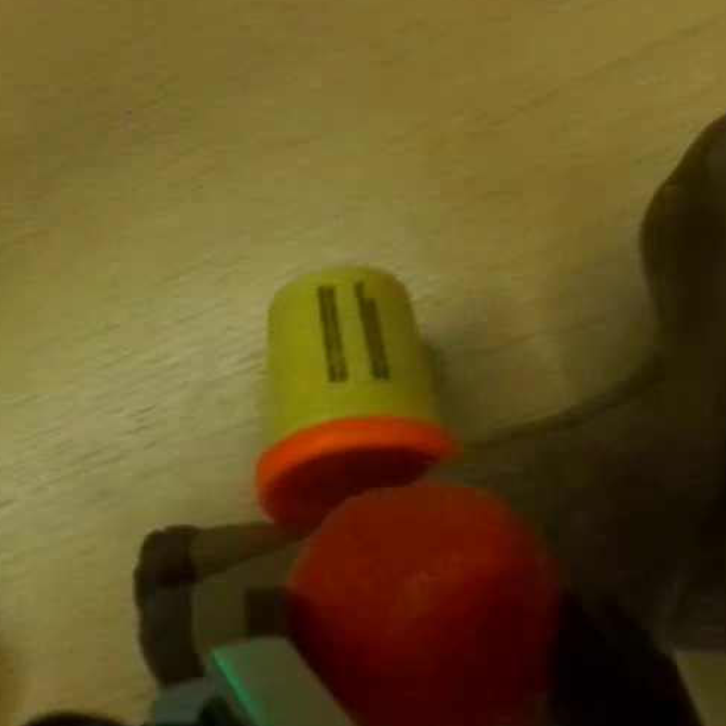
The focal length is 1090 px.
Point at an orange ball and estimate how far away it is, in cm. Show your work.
Pixel: (421, 585)
Opposite edges: (343, 504), (524, 724)
Size in the image = √((524 − 343)² + (724 − 504)²) = 285 px
Real size ≈ 4.2 cm
Distance = focal length × real size ÷ size in the image = 1090 × 4.2 ÷ 285 = 16.1 cm
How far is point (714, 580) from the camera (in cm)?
21.9
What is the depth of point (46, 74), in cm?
36.1
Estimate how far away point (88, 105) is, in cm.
35.2
